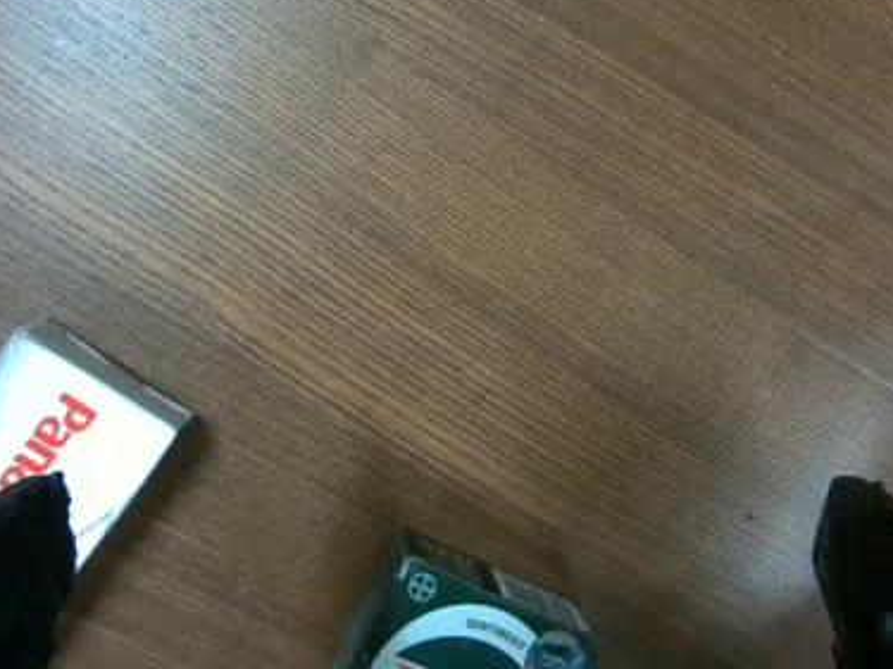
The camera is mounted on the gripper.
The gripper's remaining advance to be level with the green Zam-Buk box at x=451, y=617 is 7.4 centimeters.
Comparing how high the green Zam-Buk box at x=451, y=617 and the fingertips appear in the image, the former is lower.
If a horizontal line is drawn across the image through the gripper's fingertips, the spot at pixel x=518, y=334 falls above it.
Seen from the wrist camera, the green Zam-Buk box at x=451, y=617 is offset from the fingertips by 0.1 centimeters to the right.
